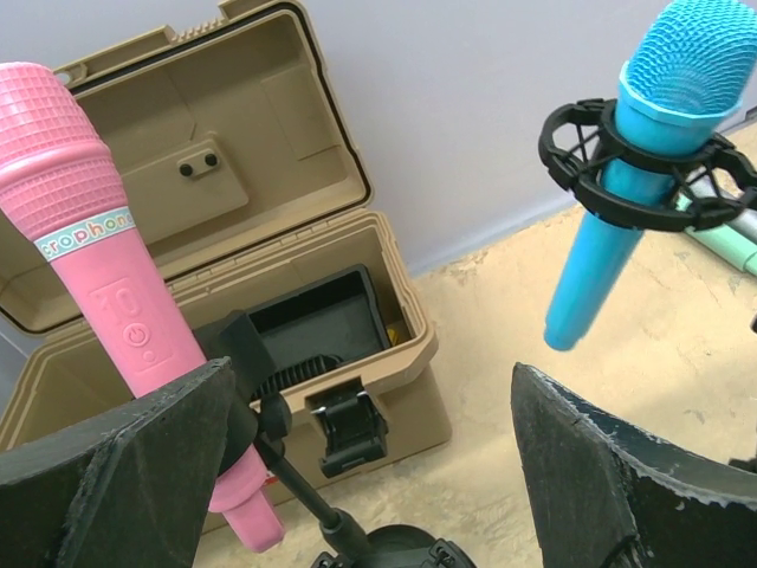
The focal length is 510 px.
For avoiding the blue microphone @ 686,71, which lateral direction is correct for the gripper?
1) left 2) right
1
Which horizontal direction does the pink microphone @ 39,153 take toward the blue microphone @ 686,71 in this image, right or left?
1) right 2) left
1
